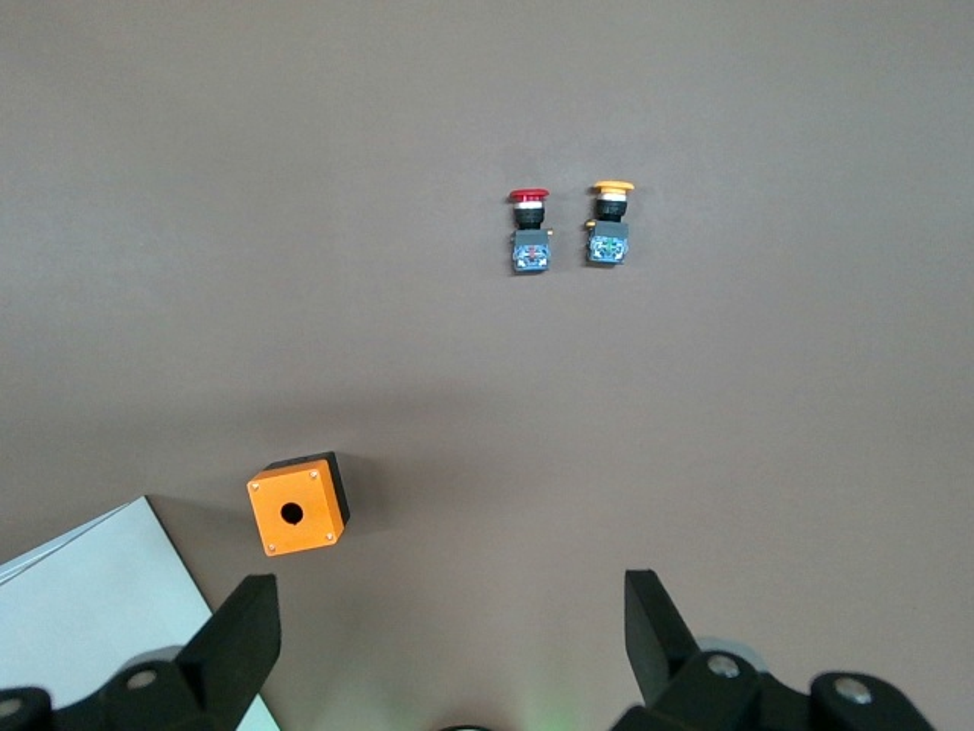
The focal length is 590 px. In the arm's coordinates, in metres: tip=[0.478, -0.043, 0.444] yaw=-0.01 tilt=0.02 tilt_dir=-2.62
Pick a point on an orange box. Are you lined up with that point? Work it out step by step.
Orange box: at (299, 503)
Spot straight below the gripper: (484, 370)
Error right in the image ≈ -0.179 m
Error up in the image ≈ -0.120 m
Image right, in the arm's axes = (cos(yaw), sin(yaw)) = (cos(-0.01), sin(-0.01)) = (1.000, -0.010)
Image up, in the arm's axes = (-sin(yaw), cos(yaw)) = (0.010, 1.000)
Move = error right × image right + error up × image up = -0.179 × (1.000, -0.010) + (-0.120) × (0.010, 1.000) = (-0.180, -0.118) m
New position = tip + move = (0.478, -0.043) + (-0.180, -0.118) = (0.298, -0.161) m
Distance to move = √((-0.180)² + (-0.118)²) = 0.215 m
Lined up (within 0.02 m)? 0.215 ≥ 0.02, so no
